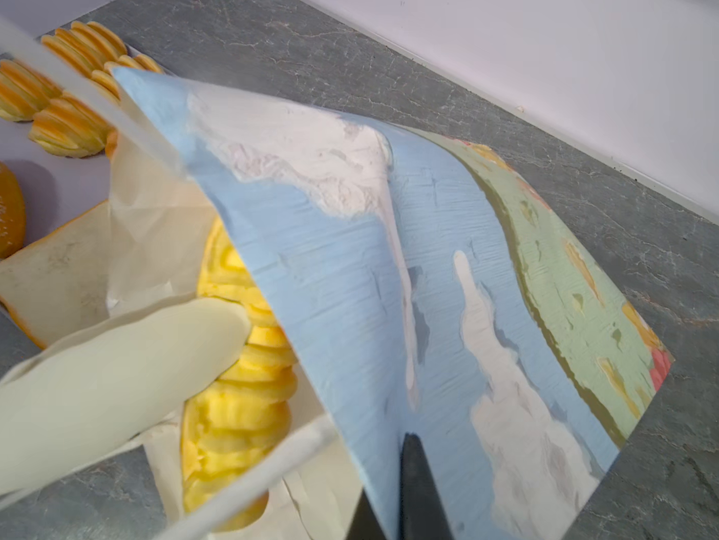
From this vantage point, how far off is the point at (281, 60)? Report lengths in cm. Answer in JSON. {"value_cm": 48.5}
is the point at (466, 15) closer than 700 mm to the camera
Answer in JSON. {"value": true}
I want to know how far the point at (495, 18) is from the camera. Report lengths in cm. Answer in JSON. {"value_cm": 41.4}
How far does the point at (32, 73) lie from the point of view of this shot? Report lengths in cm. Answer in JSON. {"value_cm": 40.3}
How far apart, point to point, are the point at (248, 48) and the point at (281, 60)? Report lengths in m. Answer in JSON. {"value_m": 0.051}
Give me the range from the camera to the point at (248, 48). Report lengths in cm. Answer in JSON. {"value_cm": 49.3}
